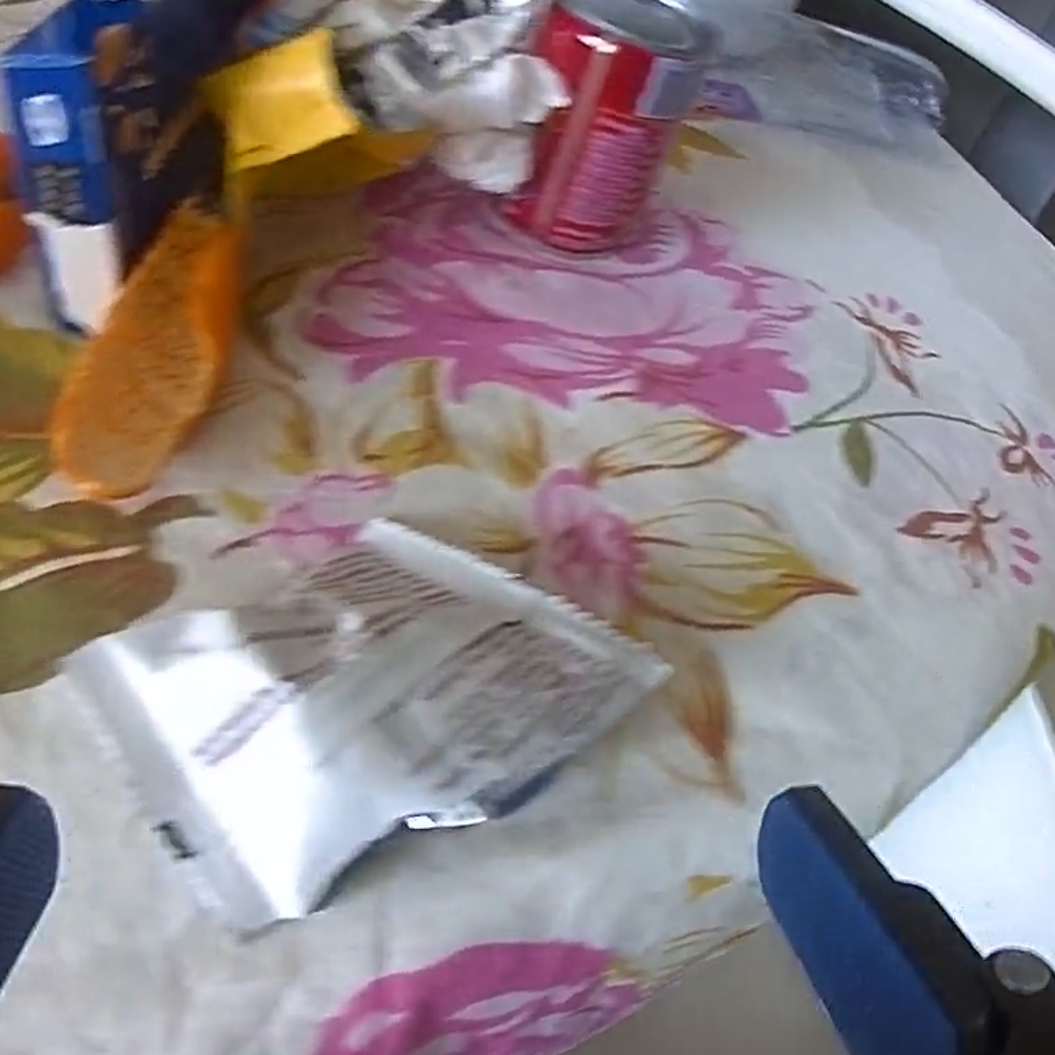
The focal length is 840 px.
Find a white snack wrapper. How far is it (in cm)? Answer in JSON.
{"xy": [408, 682], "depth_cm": 15.0}
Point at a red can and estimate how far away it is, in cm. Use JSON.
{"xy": [627, 49], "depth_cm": 18.7}
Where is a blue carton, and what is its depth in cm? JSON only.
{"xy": [119, 141], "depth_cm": 16.8}
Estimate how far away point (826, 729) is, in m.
0.18
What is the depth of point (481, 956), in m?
0.15
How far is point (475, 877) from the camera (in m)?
0.16
